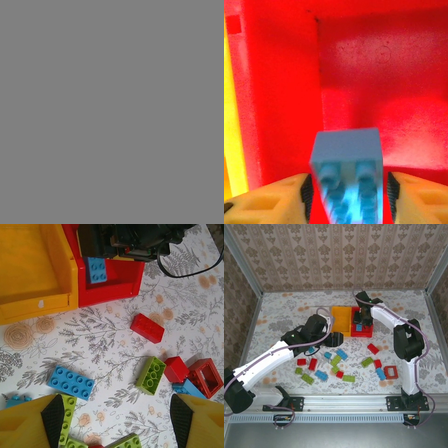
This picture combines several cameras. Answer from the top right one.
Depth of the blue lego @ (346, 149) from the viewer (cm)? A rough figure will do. 9 centimetres
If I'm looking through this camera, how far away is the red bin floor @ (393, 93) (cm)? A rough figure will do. 13 centimetres
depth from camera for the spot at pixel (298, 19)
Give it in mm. 110 millimetres
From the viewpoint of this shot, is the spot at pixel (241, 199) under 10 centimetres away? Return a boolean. true
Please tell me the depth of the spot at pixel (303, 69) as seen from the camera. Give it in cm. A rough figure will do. 12 centimetres
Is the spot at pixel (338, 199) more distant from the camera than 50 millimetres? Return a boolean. true
